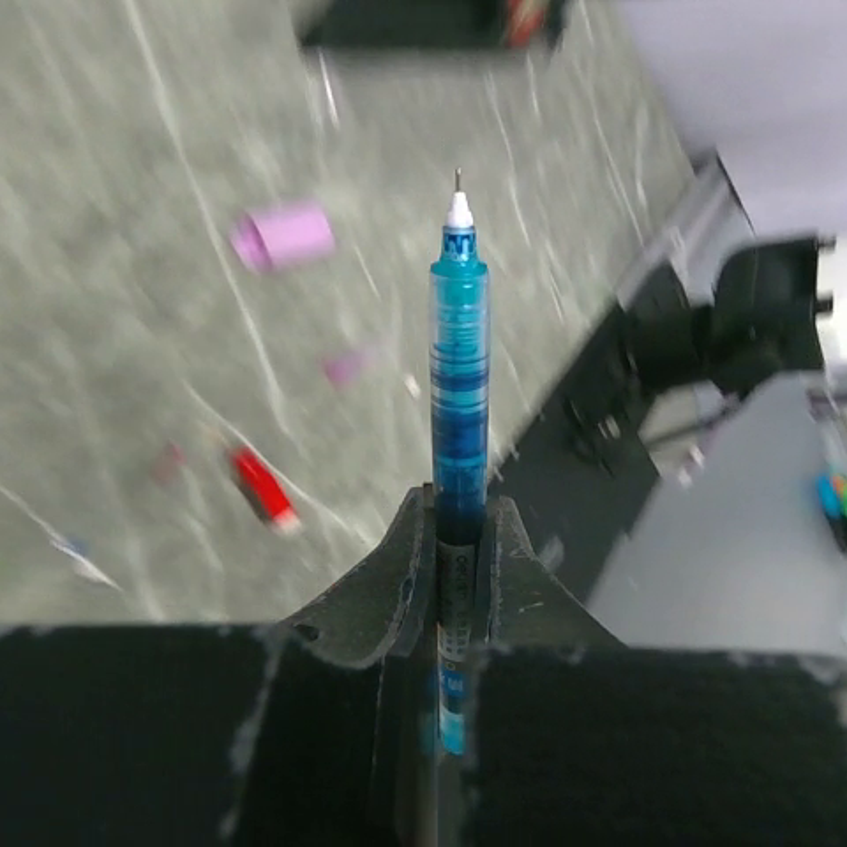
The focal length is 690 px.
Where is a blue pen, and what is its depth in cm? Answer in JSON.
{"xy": [459, 274], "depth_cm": 10.4}
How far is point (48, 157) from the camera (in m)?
0.266
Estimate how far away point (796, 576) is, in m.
0.698
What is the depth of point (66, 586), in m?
0.251
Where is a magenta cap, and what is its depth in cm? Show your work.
Pixel: (272, 239)
Endpoints: (234, 246), (331, 228)
Apparent size = sqrt((331 - 234)**2 + (246 - 228)**2) = 99 px
True size ~ 4.6 cm
Distance from the camera = focal length * true size / apparent size = 690 * 4.6 / 99 = 32.1 cm
